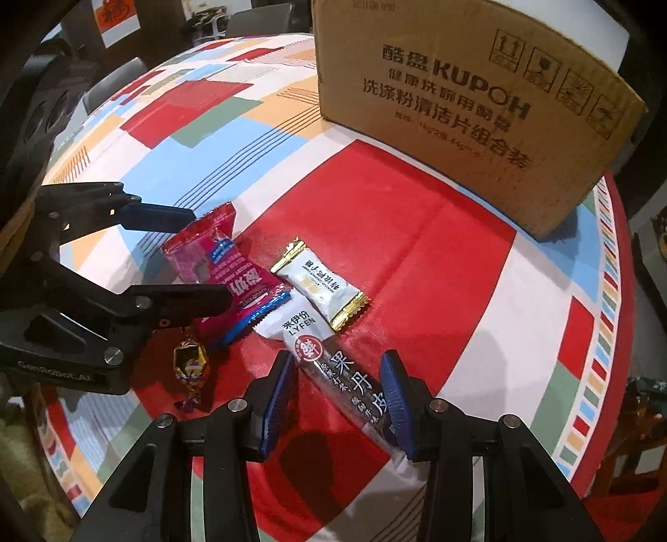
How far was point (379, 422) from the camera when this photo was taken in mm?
108

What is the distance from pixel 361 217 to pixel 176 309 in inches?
5.00

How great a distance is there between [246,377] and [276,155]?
0.586ft

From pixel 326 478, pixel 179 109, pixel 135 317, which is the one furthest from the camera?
pixel 179 109

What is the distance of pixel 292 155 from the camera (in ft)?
0.649

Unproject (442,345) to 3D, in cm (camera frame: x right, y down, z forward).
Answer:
(5.9, 3.3, 13.5)

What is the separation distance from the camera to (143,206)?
0.399 ft

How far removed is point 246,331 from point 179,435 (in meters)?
0.080

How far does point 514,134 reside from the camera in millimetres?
112

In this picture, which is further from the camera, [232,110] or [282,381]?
[232,110]

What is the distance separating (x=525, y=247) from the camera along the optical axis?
16.0cm

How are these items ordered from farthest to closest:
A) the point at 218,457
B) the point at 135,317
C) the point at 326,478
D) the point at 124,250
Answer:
the point at 124,250
the point at 326,478
the point at 135,317
the point at 218,457

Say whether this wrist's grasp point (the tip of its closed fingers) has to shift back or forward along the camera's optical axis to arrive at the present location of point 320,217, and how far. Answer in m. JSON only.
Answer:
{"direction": "forward", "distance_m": 0.041}

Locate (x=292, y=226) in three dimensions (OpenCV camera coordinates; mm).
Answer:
(-30, -41, 168)

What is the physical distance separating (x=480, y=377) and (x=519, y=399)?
0.116ft

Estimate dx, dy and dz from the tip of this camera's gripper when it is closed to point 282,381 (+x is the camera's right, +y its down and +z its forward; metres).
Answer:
(-0.023, 0.001, -0.034)

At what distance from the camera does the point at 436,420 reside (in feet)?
0.230

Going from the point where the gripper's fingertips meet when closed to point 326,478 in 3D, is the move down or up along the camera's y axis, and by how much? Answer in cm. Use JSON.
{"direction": "down", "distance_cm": 6.4}

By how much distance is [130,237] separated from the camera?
0.171 metres

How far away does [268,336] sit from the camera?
0.131m

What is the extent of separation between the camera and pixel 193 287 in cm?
10.3

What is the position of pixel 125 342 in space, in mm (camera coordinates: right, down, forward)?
(-74, 19, 65)

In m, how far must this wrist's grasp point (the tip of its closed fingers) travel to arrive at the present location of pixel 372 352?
0.019

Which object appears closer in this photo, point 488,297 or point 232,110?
point 488,297

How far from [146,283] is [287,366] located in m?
0.135

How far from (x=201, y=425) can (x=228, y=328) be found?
6.9cm

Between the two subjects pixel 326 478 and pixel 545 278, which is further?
pixel 545 278
